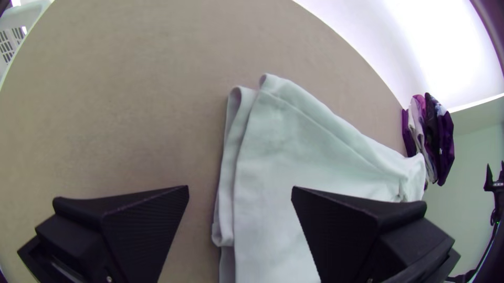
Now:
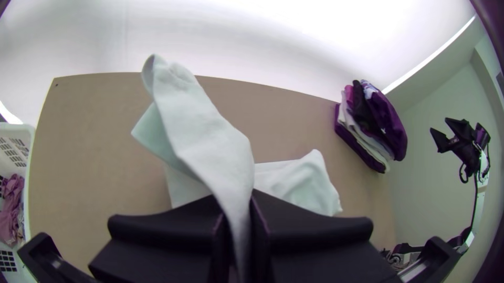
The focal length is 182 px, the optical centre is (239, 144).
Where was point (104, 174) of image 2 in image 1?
[162, 80]
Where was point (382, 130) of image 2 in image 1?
[440, 150]
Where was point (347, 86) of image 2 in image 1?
[419, 95]
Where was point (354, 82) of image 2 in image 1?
[426, 94]
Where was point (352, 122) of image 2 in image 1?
[421, 132]
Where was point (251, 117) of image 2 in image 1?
[360, 86]
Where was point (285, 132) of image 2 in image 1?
[380, 117]
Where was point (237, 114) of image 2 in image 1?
[351, 76]
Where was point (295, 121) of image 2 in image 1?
[384, 110]
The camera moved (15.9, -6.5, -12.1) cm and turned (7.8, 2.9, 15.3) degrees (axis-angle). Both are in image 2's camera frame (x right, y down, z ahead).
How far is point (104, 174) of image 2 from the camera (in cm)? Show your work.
Match in image 1: (162, 80)
Lens distortion: too large to triangulate
Depth ≈ 24.8 cm
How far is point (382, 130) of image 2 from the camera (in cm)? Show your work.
Match in image 1: (440, 150)
Lens distortion: too large to triangulate
Depth ≈ 46.9 cm
